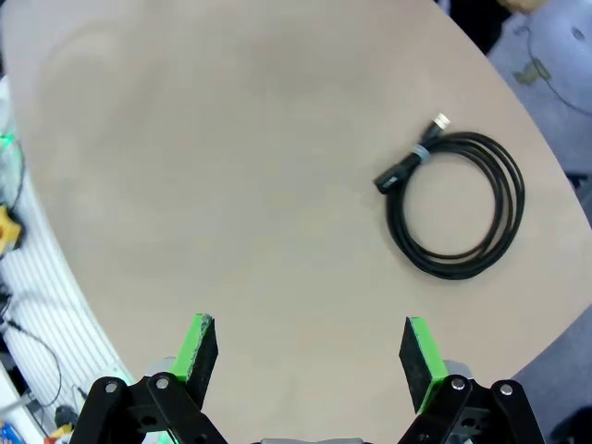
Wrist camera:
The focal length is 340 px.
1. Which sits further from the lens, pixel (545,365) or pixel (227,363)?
Pixel (545,365)
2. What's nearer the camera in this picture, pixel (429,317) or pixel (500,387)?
Pixel (500,387)
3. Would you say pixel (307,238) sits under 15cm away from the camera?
No
